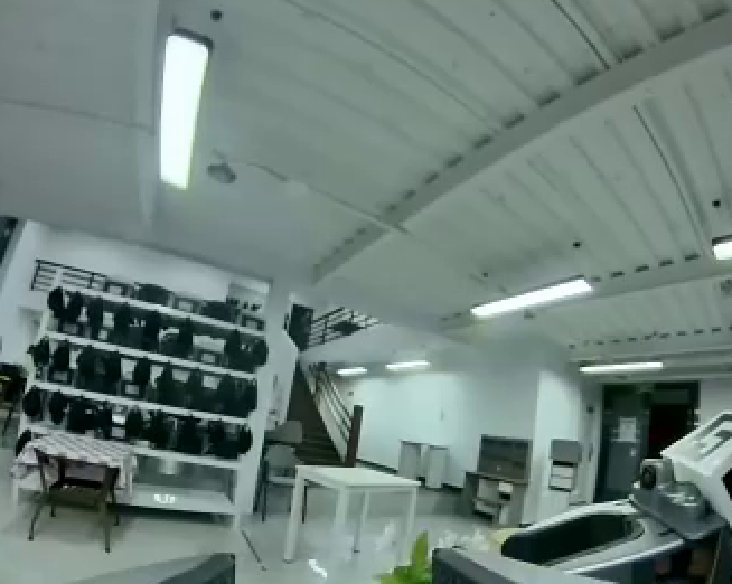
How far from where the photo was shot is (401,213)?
278.7cm

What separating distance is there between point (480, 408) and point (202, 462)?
4.209 metres

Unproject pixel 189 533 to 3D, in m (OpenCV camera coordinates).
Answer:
(-1.460, 1.901, 2.058)

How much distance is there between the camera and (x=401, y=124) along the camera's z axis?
2131mm

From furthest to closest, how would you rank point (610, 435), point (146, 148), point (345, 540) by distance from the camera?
point (610, 435)
point (345, 540)
point (146, 148)

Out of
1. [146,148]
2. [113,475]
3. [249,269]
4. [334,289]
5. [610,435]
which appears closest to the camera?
[113,475]

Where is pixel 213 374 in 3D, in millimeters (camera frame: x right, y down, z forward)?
(-1394, 710, 2841)

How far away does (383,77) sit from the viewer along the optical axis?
6.038ft

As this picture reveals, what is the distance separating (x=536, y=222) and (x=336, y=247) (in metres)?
1.919

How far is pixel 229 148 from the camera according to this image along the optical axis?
2.428 m

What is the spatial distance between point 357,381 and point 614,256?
4600 millimetres

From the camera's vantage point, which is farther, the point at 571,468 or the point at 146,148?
the point at 571,468

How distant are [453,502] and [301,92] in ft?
17.727

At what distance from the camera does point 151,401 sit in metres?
2.486

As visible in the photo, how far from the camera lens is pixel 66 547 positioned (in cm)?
126.6

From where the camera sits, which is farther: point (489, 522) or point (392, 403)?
point (392, 403)

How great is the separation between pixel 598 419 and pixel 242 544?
6.245 m

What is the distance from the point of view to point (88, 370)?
2.242 m

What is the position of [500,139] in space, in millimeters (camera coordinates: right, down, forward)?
(812, -958, 2047)

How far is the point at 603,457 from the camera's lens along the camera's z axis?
478.3cm

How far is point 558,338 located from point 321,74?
483.0 cm

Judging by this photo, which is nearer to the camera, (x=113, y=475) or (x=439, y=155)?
(x=113, y=475)

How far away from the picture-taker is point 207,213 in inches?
127.15
